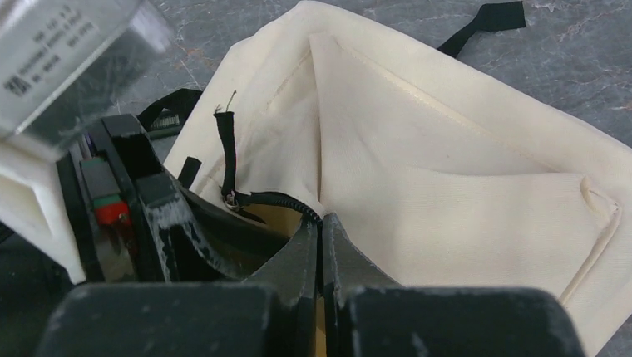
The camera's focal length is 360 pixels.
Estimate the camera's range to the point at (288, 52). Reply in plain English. The camera is 26.7 cm from the point at (288, 52).
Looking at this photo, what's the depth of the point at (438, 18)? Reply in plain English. Looks like 35.0 cm.
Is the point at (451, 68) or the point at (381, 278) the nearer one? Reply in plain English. The point at (381, 278), I think.
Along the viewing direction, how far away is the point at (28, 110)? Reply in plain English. Roughly 7.2 cm.
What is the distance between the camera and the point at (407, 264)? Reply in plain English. Approximately 24.2 cm.
